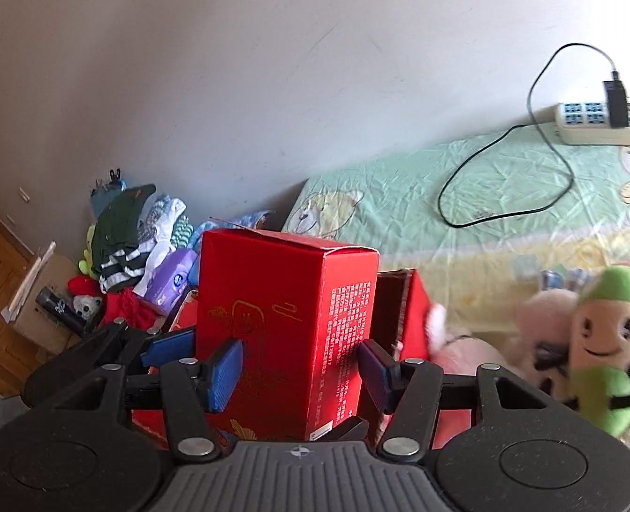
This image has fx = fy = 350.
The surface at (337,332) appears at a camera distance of 12 cm.
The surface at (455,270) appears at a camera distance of 41 cm.
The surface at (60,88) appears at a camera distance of 73 cm.
